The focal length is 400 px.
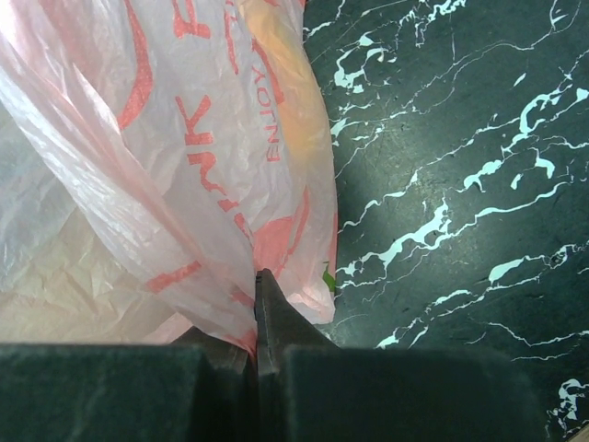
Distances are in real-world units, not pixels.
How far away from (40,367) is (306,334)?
0.061 metres

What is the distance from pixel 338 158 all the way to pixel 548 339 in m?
0.203

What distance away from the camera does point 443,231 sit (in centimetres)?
30.6

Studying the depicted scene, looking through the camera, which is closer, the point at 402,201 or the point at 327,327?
the point at 402,201

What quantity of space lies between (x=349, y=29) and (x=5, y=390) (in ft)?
1.036

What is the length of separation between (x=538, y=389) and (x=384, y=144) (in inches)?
8.51

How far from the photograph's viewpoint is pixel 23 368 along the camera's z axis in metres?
0.031

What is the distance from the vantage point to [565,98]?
11.17 inches

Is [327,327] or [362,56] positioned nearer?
[362,56]

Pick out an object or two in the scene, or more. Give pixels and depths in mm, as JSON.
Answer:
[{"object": "marbled black counter", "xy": [495, 138], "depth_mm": 293}]

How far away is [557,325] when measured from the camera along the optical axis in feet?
0.994

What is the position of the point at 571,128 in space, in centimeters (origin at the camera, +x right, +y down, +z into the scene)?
(18.7, -6.3, 28.6)

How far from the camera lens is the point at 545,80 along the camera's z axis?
11.18 inches

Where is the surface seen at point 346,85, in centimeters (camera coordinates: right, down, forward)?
(3.8, -10.1, 30.3)

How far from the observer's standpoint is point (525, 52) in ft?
0.930

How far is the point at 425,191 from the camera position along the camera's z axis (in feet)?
0.999

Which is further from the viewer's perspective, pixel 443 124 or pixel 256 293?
pixel 443 124

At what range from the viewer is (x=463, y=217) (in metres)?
0.303
